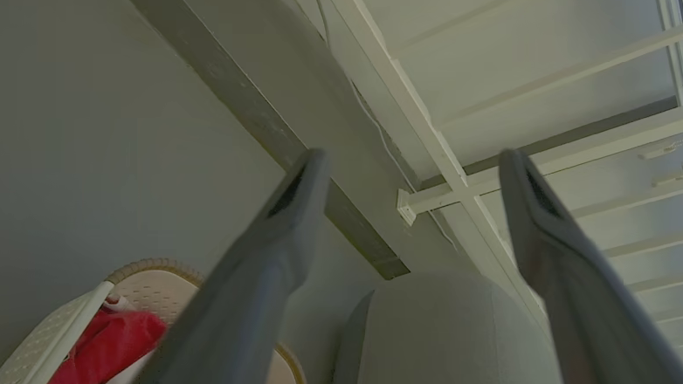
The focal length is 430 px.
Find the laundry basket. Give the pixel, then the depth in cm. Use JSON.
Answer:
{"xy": [30, 370], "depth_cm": 33.4}

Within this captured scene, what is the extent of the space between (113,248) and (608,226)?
3.572 feet

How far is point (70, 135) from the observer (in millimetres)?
520

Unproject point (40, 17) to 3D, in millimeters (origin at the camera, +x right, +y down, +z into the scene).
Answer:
(-357, -208, 523)

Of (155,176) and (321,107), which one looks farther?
(321,107)

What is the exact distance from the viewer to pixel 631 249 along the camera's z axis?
1.045 meters

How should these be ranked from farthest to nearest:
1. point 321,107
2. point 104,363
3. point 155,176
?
point 321,107
point 155,176
point 104,363

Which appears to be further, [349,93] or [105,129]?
[349,93]

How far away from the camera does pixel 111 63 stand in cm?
58.7

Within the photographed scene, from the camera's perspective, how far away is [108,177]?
0.548 meters

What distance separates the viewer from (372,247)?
0.949m

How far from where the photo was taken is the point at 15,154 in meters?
0.470

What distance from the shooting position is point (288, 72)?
0.807 m

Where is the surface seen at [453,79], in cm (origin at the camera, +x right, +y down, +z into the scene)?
(28.4, -28.6, 104.5)

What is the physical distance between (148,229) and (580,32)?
0.943 metres

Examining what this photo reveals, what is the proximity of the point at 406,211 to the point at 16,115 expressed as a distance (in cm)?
76.5

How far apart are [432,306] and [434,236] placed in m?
0.526

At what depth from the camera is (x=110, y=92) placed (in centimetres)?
57.7
